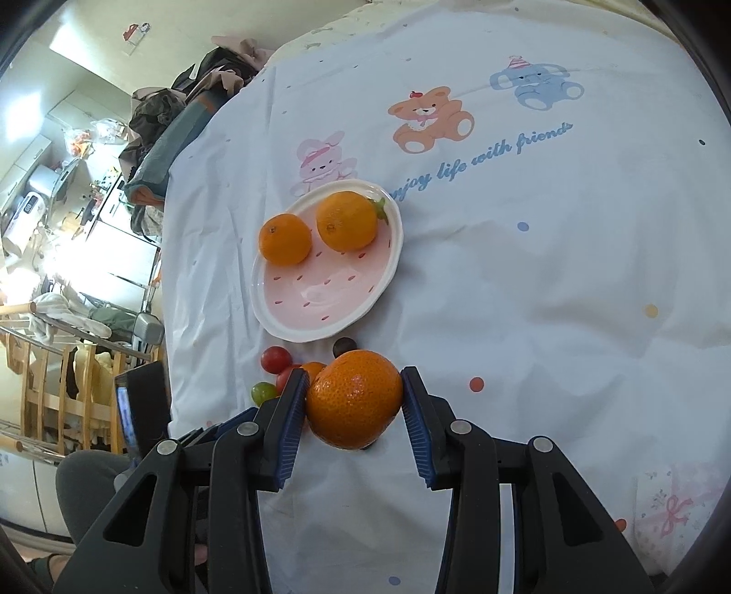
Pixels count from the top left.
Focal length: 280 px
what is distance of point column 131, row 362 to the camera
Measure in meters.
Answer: Approximately 1.682 m.
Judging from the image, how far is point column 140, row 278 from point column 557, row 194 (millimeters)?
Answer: 2853 mm
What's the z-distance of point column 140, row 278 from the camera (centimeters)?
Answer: Maybe 204.3 cm.
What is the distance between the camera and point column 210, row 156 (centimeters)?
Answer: Depth: 51.8 cm.
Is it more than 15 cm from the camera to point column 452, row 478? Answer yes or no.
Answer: no
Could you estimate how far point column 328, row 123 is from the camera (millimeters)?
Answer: Roughly 397 mm.
